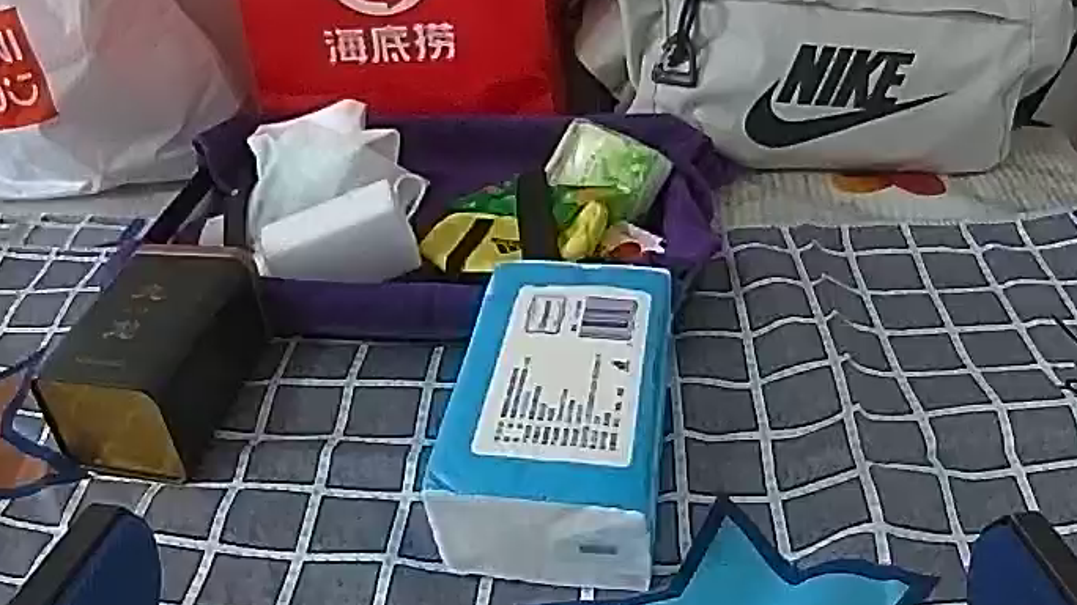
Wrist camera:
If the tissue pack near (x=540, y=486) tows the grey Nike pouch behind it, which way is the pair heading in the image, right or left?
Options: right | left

left

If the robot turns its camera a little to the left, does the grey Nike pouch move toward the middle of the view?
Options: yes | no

no

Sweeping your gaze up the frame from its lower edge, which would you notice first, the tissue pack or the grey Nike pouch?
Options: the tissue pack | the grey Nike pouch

the tissue pack

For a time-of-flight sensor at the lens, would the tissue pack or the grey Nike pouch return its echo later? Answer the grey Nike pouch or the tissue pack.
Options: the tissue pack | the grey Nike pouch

the grey Nike pouch

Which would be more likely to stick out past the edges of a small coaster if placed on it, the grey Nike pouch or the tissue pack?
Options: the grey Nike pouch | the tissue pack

the grey Nike pouch

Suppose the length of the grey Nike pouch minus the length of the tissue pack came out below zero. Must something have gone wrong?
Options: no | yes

yes

